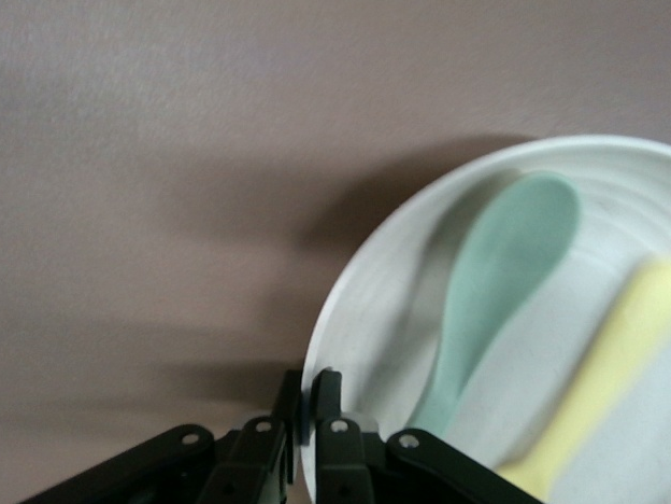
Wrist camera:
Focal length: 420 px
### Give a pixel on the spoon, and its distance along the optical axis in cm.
496,281, 16.2cm

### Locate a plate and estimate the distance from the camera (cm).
360,313, 15.9cm

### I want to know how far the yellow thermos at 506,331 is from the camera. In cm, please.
I don't see any yellow thermos in this image.

